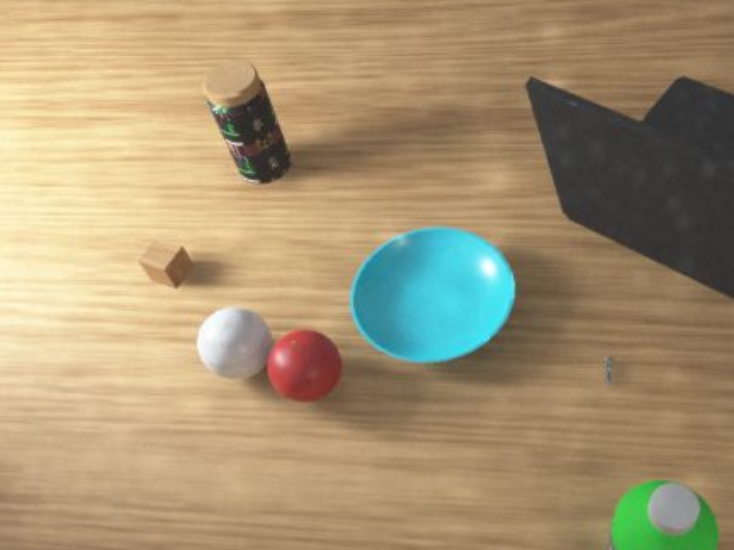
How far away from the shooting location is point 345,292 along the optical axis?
2.583 feet

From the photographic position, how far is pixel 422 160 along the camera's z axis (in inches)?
34.56

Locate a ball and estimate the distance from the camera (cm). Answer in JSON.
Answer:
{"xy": [235, 343], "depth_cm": 70.0}

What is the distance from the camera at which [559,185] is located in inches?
28.76

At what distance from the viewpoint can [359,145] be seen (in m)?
0.910

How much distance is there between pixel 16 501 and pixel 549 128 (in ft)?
1.860

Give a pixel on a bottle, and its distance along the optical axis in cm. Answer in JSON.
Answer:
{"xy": [658, 545], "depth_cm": 46.9}

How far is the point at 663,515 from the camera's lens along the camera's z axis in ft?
1.499

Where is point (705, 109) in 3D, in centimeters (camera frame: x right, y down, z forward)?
(36.6, -17.9, 83.1)

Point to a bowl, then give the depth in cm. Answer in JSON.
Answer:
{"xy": [432, 294], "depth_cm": 76.1}

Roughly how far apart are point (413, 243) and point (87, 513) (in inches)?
15.23

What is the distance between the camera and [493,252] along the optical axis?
2.460 ft

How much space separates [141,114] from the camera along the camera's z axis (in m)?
1.008

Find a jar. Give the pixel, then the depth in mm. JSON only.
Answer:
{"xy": [247, 121], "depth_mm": 823}

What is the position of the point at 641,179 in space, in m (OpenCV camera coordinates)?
(0.219, -0.077, 0.613)

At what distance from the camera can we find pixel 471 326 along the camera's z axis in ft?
2.393
